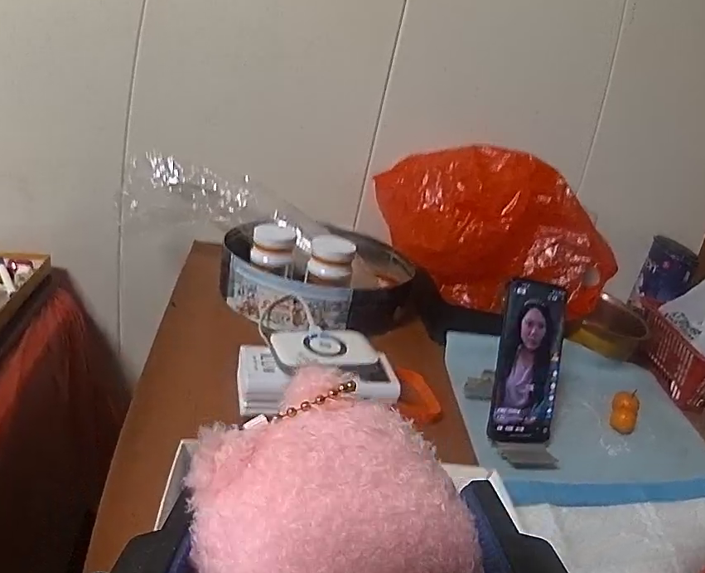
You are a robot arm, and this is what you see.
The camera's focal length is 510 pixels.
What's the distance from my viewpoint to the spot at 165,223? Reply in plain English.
Measured from the camera, the spot at 165,223 is 0.710 meters away.
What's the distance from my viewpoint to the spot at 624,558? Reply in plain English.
Measured from the camera, the spot at 624,558 is 0.361 meters away.
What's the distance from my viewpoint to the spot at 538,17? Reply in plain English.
Measured from the camera, the spot at 538,17 is 0.743 meters away.
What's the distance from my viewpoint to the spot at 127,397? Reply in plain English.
Measured from the camera, the spot at 127,397 is 0.920 meters away.
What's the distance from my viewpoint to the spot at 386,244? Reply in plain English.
Measured from the camera, the spot at 386,244 is 0.785 meters away.
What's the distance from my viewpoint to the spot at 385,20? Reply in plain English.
Measured from the camera, the spot at 385,20 is 0.724 meters away.
